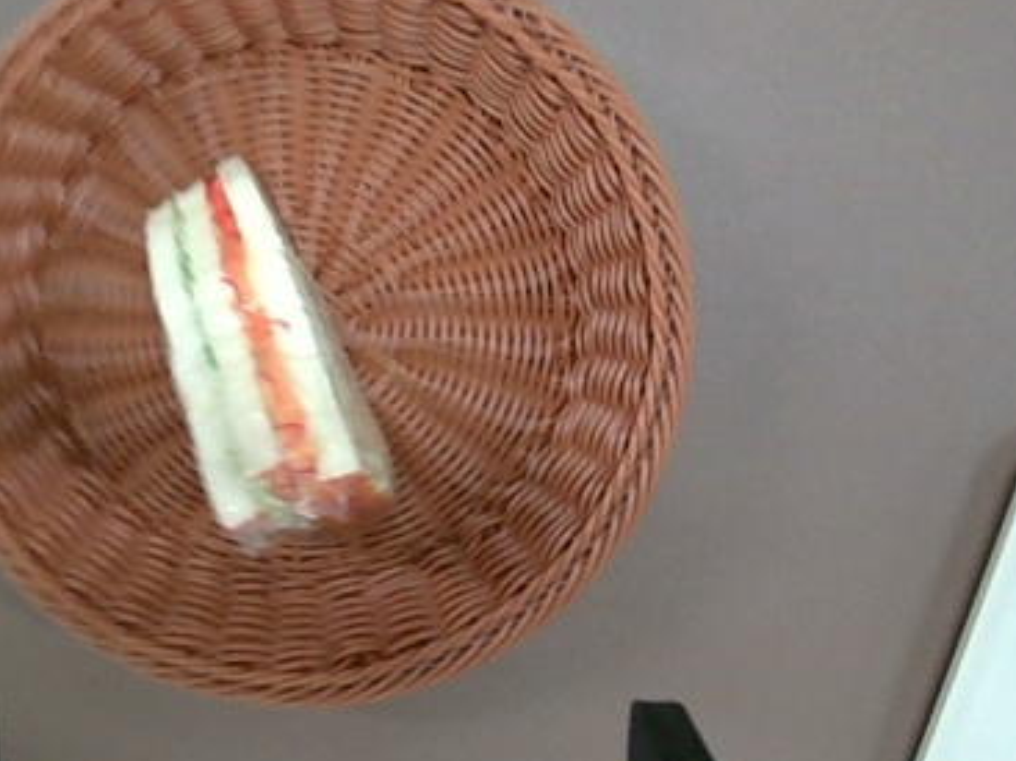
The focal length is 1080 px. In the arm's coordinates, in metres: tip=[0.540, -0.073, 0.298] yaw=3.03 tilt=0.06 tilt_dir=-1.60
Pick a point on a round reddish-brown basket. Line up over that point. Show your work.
Round reddish-brown basket: pixel (546, 250)
Spot straight below the gripper: (362, 479)
Error right in the image ≈ 0.072 m
Error up in the image ≈ 0.073 m
Image right, in the arm's axes = (cos(yaw), sin(yaw)) = (cos(3.03), sin(3.03)) = (-0.994, 0.111)
Image up, in the arm's axes = (-sin(yaw), cos(yaw)) = (-0.111, -0.994)
Move = error right × image right + error up × image up = 0.072 × (-0.994, 0.111) + 0.073 × (-0.111, -0.994) = (-0.080, -0.065) m
New position = tip + move = (0.540, -0.073) + (-0.080, -0.065) = (0.460, -0.138) m
Distance to move = √((-0.080)² + (-0.065)²) = 0.103 m
Lined up to begin with (within 0.02 m)? 0.103 ≥ 0.02, so no
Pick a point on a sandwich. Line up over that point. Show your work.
Sandwich: pixel (256, 361)
Spot straight below the gripper: (362, 479)
Error right in the image ≈ -0.034 m
Error up in the image ≈ 0.037 m
Image right, in the arm's axes = (cos(yaw), sin(yaw)) = (cos(3.03), sin(3.03)) = (-0.994, 0.111)
Image up, in the arm's axes = (-sin(yaw), cos(yaw)) = (-0.111, -0.994)
Move = error right × image right + error up × image up = -0.034 × (-0.994, 0.111) + 0.037 × (-0.111, -0.994) = (0.030, -0.041) m
New position = tip + move = (0.540, -0.073) + (0.030, -0.041) = (0.570, -0.114) m
Distance to move = √(0.030² + (-0.041)²) = 0.051 m
Lined up to begin with (within 0.02 m)? 0.051 ≥ 0.02, so no
